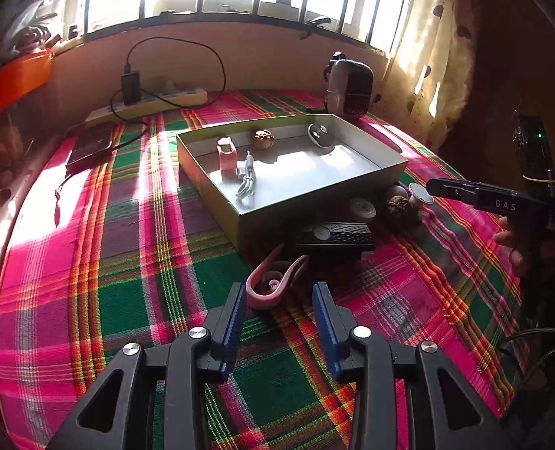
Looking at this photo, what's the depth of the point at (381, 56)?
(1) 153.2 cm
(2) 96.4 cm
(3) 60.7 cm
(3) 60.7 cm
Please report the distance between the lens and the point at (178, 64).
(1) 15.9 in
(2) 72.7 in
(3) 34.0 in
(1) 15.9 in
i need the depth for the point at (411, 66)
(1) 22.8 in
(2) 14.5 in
(1) 22.8 in
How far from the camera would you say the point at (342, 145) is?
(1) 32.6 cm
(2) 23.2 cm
(1) 32.6 cm
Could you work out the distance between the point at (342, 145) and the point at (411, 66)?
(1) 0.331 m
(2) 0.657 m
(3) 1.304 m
(2) 0.657 m
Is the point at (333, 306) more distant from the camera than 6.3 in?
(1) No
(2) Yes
(1) No
